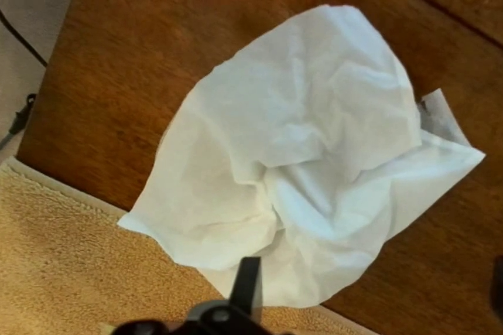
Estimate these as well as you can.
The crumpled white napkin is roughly fifteen centimetres across.
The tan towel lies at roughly twenty-seven centimetres from the camera.
